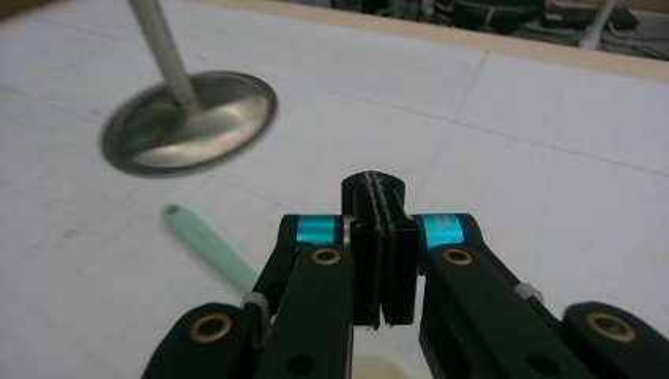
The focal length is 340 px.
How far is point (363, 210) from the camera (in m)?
0.09
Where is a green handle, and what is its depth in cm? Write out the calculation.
Position in the image: (188, 226)
Edges: (200, 257), (220, 237)
Size in the image = √((220 - 200)² + (257 - 237)²) = 28 px
Actual size ≈ 1.6 cm
Distance = focal length · actual size / size in the image = 340 · 1.6 / 28 = 19.4 cm
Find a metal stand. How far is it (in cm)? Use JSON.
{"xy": [191, 120], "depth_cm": 27.1}
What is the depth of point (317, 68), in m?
0.34
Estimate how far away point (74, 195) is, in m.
0.24
